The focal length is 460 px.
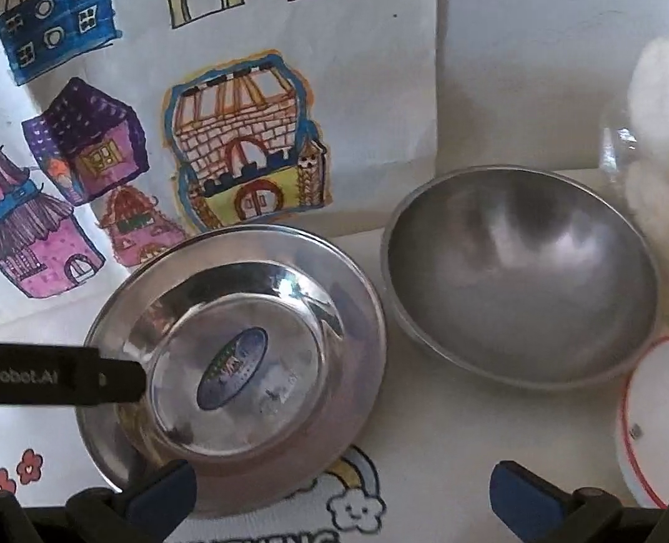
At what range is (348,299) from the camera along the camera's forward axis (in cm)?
23.7

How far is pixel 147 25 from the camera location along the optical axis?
0.556 feet

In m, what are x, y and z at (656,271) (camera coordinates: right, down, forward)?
(0.157, -0.007, 0.182)

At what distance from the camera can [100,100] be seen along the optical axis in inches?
7.48

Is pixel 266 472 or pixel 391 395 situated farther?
pixel 391 395

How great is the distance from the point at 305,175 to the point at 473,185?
0.092 metres

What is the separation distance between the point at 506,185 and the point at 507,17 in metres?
0.093

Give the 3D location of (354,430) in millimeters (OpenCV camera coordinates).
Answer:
(9, 69, 188)

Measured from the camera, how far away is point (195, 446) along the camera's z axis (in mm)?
207

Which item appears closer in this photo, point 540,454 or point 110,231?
point 540,454

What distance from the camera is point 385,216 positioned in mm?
281

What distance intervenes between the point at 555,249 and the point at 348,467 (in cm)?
15.3

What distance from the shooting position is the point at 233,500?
178 mm

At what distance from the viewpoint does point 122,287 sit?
0.246m

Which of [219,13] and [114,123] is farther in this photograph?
[114,123]

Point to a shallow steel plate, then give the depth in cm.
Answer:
[238, 369], 23.3 cm

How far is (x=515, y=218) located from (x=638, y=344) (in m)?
0.092

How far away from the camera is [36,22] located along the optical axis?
0.485 feet

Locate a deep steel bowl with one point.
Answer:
(522, 288)
